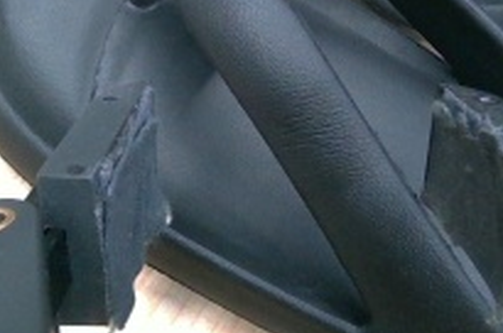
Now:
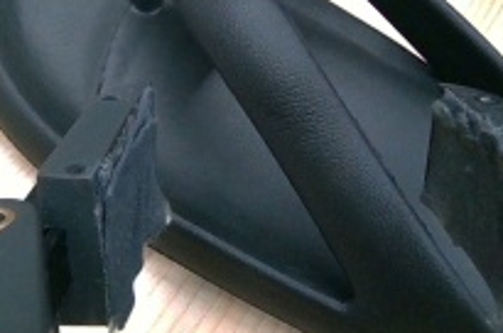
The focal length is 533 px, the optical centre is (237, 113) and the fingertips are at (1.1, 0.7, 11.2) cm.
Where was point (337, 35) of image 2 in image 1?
[348, 32]
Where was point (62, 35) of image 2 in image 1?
[52, 34]
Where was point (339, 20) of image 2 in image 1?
[351, 16]
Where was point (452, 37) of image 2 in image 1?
[474, 35]
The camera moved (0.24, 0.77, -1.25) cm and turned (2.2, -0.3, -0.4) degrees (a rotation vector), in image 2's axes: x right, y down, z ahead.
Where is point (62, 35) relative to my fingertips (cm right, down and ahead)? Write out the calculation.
Match in image 1: (52, 34)
Lens distortion: small
Corrected for the turn = (52, 34) rotated by (-2.2, 0.3, 0.4) degrees = (57, 54)
Disparity in y = 54 - 35 = 19 px
Pixels from centre = 54 - 113 = -59 px
Depth = (focal length · move down - pixels from centre · move ahead) / disparity = (533 · 0.77 - (-59) · (-1.25)) / 19 = (410.41 - 73.75) / 19 = 336.66 / 19 = 17.7 cm
Right of the camera = (x - centre x) · depth / focal length = (62 - 237) · 17.7 / 533 = -5.8 cm
Down from the camera = (y - centre y) · depth / focal length = (35 - 113) · 17.7 / 533 = -2.6 cm
Offset = (right, down, depth) - fingertips = (-5.8, -2.6, 17.7) - (1.1, 0.7, 11.2) = (-6.9, -3.3, 6.5) cm
Between the fingers? no
